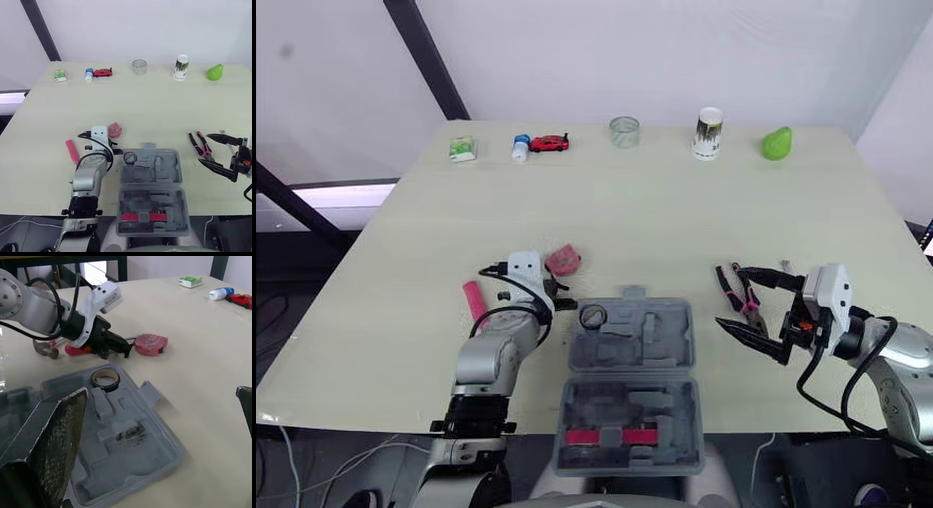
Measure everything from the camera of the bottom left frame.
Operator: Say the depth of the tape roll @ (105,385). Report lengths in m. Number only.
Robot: 0.329
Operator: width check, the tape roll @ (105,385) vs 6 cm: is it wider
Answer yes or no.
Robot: no
